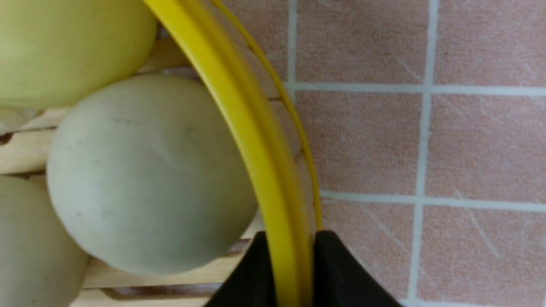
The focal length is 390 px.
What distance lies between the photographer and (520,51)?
5.15 inches

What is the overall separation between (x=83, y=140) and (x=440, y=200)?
11.7 centimetres

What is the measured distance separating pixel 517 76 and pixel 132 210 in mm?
129

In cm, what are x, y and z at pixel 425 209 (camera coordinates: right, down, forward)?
(5.3, 1.8, 14.2)

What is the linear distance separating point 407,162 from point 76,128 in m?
0.106

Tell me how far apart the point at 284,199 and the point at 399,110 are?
7.7cm

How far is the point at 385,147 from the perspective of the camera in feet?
0.461

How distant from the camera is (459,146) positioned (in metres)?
0.138

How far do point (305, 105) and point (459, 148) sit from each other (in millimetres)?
57

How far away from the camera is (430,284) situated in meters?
0.146

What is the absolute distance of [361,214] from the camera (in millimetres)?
145

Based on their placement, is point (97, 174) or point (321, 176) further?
point (321, 176)

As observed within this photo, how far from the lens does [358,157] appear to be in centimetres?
14.2

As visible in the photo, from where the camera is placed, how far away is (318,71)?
0.139 m

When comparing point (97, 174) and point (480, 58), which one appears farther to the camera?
point (480, 58)

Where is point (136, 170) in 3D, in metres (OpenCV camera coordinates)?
(-0.033, 0.002, 0.090)

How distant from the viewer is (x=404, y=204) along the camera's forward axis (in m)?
0.143

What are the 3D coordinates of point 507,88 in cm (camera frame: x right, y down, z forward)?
(7.7, -2.4, 13.3)

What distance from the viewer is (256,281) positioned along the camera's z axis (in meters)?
0.085

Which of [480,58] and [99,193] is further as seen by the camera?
[480,58]

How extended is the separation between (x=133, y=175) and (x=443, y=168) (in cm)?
10.5
